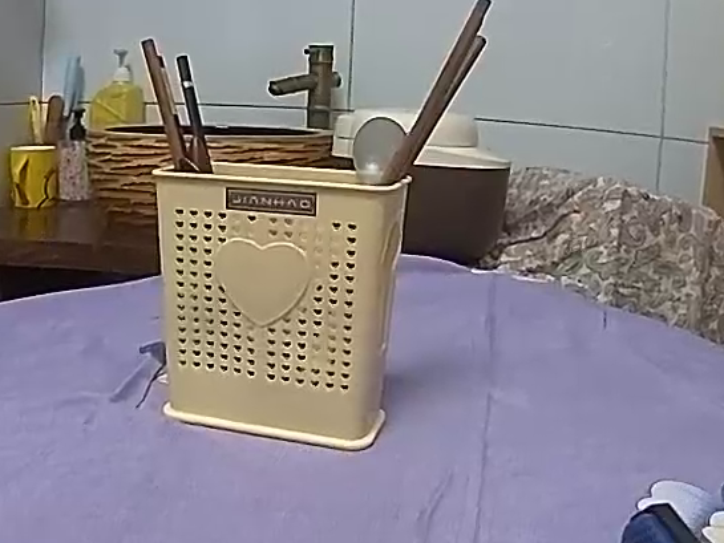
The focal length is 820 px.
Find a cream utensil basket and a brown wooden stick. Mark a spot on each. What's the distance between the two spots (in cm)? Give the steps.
Cream utensil basket: pixel (272, 259), depth ≈ 45.5 cm
Brown wooden stick: pixel (169, 116), depth ≈ 49.2 cm
Offset across the image ≈ 11.1 cm
Depth offset = 49.2 − 45.5 = 3.7 cm
Distance = √(offset across the image² + depth offset²) = √(11.1² + 3.7²) = 11.7 cm
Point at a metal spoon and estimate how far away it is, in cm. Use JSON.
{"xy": [375, 140], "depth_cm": 48.3}
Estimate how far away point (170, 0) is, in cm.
144.7
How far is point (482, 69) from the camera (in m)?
1.417
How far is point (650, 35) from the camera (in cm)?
136.6
